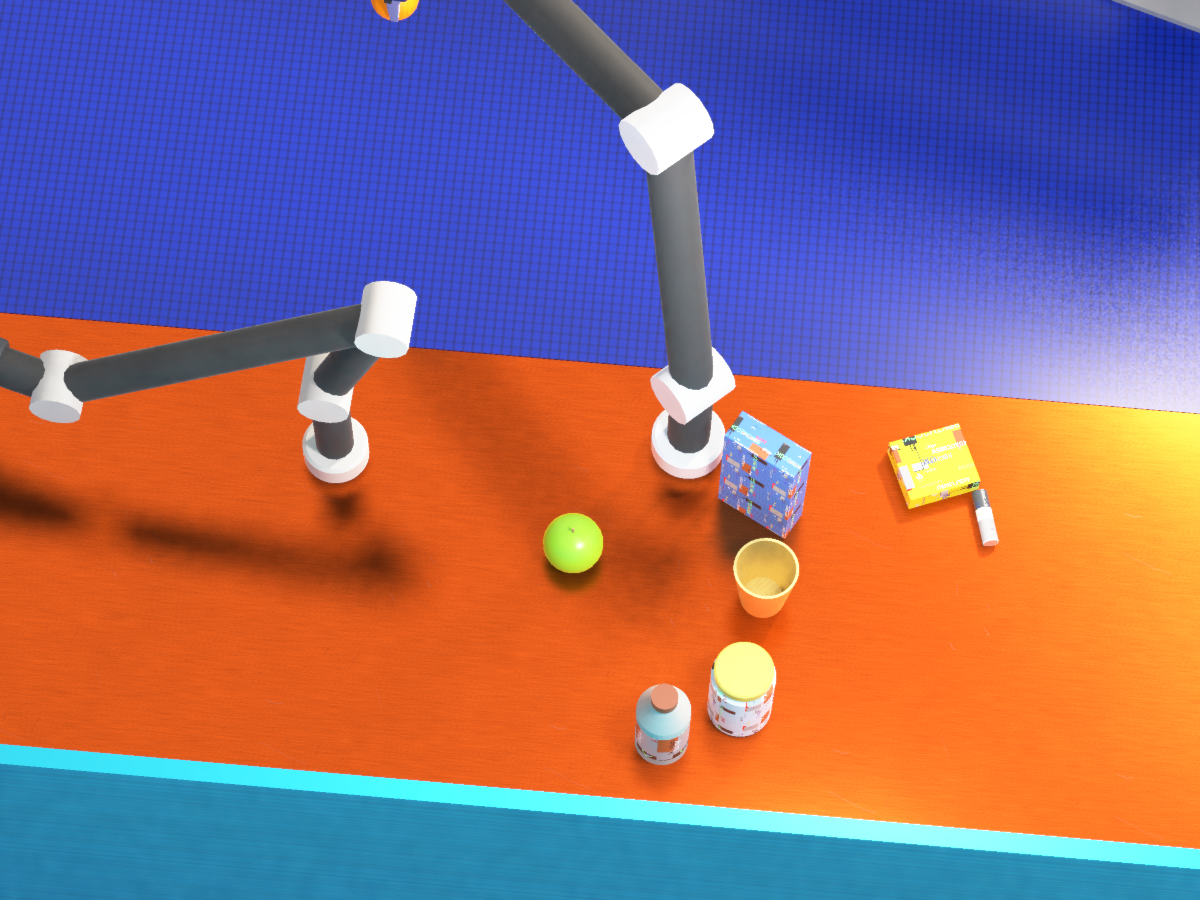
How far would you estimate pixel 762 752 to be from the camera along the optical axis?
399.9 cm

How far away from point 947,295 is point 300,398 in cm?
132.3

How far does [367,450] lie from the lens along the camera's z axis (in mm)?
4118

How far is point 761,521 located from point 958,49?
127.7 centimetres

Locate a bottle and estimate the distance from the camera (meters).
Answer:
(662, 724), 3.895 meters

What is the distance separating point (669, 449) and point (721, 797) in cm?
41.7

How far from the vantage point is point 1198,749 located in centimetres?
400.6

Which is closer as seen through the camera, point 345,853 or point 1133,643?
point 345,853

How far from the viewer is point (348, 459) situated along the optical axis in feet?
13.466

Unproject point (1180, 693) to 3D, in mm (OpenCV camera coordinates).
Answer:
(659, 276, 4034)

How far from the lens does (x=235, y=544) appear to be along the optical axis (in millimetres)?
4097

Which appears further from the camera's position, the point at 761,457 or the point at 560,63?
the point at 560,63

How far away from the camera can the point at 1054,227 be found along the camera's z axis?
16.491 ft

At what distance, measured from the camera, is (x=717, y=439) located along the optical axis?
4120 millimetres

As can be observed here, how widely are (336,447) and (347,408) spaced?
12.7cm

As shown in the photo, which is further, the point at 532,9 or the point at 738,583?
the point at 738,583

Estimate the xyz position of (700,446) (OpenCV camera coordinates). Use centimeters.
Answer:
(11.6, -0.4, 410.3)

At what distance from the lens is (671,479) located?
413.7cm
